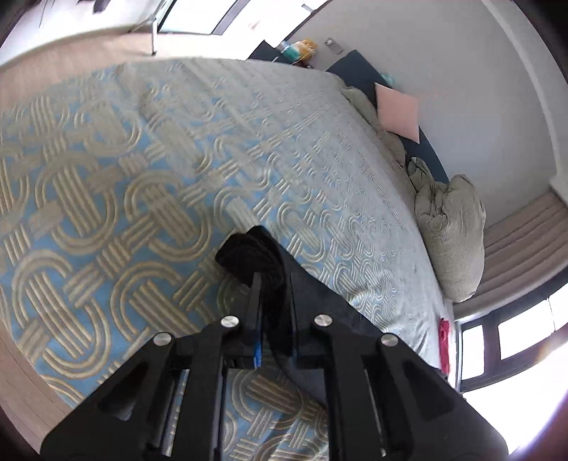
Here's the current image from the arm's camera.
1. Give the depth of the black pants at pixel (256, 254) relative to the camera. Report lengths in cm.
Roughly 15.8 centimetres from the viewpoint.
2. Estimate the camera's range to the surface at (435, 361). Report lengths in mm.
The surface at (435, 361) sits about 454 millimetres away.
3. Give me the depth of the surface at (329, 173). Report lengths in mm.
I'd say 400 millimetres.
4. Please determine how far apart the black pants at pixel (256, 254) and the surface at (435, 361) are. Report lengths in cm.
Just about 73.6 centimetres.
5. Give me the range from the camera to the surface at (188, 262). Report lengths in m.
The surface at (188, 262) sits about 0.157 metres away.
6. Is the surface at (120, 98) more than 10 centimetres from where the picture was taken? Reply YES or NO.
YES.
